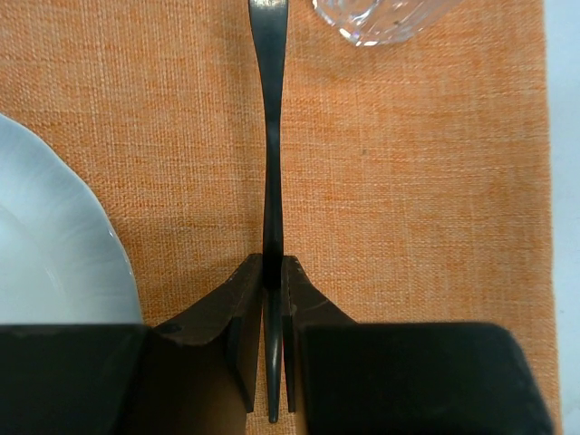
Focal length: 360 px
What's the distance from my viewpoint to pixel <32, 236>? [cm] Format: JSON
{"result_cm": 13.3}
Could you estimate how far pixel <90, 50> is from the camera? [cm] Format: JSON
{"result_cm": 14.5}
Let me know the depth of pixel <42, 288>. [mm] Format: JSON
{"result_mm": 145}
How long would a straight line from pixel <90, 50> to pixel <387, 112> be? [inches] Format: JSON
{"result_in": 5.3}
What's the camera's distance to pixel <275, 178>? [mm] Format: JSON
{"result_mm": 149}
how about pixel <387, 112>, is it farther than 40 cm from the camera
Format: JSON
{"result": false}
